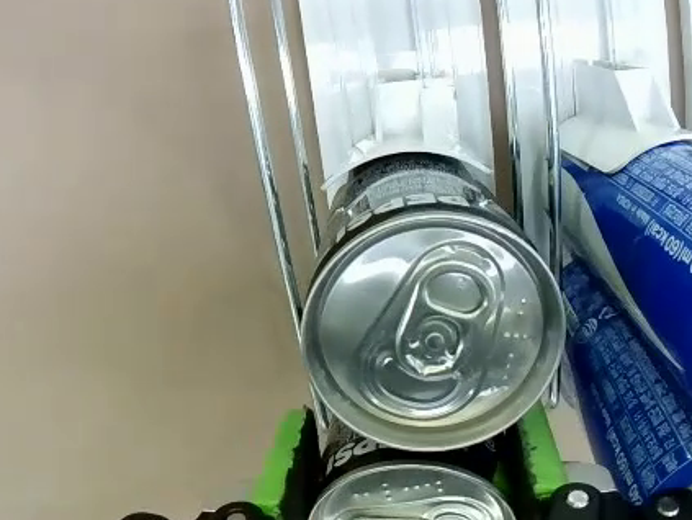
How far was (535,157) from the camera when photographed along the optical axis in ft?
0.710

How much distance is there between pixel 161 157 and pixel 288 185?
54 mm

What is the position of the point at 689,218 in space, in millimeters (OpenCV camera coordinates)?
(73, -9, 112)

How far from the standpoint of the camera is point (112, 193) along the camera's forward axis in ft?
0.785

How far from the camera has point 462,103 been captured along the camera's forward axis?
211mm

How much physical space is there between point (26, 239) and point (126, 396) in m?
0.091

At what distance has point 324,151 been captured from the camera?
0.222 meters

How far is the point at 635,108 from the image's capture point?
0.166 metres

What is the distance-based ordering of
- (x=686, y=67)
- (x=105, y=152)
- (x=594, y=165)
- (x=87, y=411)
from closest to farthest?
(x=594, y=165)
(x=686, y=67)
(x=105, y=152)
(x=87, y=411)

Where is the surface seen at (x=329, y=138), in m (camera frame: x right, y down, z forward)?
(-0.006, -0.046, 0.219)

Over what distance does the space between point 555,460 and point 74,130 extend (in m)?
0.219

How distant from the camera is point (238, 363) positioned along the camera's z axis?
0.266 m

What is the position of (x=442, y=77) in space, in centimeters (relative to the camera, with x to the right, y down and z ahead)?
(3.5, -6.7, 20.8)

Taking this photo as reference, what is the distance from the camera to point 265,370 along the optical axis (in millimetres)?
266

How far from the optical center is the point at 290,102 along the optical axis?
21.9cm

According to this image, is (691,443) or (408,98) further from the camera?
(408,98)

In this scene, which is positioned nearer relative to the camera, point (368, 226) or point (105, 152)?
point (368, 226)

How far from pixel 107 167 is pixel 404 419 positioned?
179 millimetres

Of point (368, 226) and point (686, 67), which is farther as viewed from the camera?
point (686, 67)

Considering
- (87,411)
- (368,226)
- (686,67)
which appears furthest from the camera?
(87,411)

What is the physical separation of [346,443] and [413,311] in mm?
38

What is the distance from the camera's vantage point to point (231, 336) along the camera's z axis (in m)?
0.261
